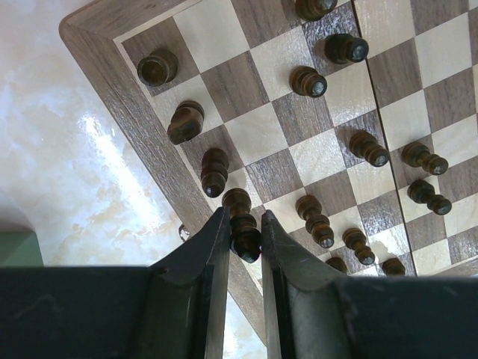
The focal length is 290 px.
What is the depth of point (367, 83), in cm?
16.9
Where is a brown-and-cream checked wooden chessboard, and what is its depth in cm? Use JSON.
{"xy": [237, 48], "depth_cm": 15.6}
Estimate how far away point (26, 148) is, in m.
0.194
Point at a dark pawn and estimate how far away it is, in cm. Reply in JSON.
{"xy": [420, 190], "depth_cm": 19.4}
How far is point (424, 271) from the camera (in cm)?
23.8
